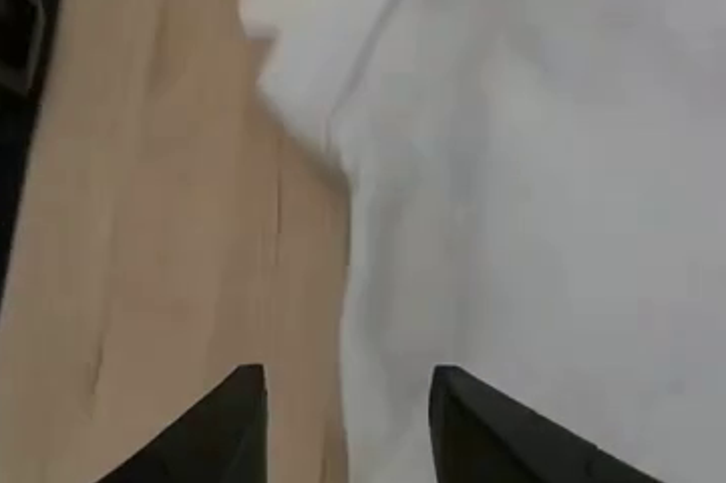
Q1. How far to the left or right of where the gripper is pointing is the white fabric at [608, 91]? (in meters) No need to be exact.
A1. right 0.09

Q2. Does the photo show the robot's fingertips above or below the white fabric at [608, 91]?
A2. below

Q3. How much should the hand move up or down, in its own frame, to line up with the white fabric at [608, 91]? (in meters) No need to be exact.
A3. up 0.04

